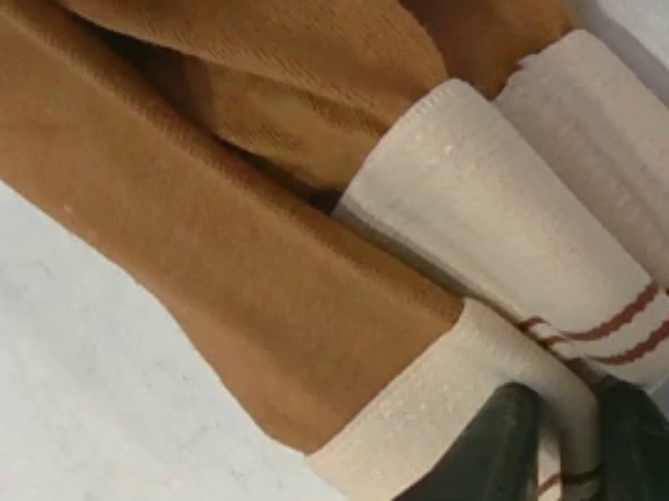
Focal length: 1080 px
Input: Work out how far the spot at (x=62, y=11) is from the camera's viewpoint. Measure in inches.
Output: That's 6.1in.
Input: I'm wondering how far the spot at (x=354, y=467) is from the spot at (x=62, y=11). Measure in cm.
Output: 7.4cm or so.
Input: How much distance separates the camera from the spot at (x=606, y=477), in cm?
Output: Depth: 12.7cm.
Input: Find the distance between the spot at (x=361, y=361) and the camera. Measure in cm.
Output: 14.9cm or so.
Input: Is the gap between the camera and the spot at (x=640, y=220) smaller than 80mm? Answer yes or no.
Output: no
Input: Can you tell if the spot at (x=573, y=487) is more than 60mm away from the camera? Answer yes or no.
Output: yes
